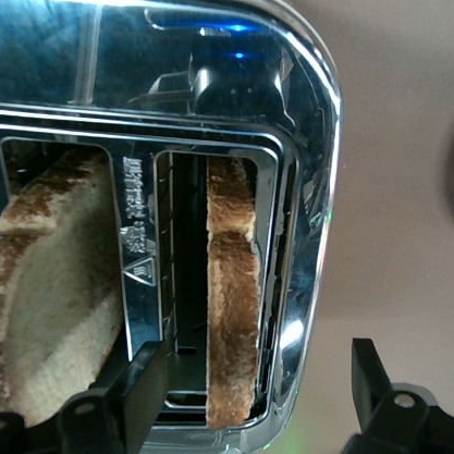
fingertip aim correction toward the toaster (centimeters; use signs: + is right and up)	(-3, 11)
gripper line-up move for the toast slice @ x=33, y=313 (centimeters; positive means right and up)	(-8, 3)
